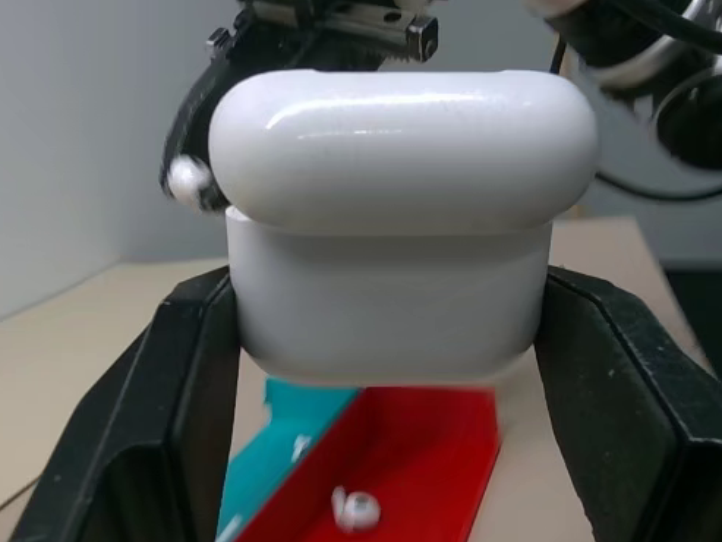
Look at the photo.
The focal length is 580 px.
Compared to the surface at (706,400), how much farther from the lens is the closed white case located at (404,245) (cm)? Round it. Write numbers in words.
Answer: two centimetres
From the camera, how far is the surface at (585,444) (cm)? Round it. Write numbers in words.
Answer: eight centimetres
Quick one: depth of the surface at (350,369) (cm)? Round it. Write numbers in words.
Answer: nine centimetres
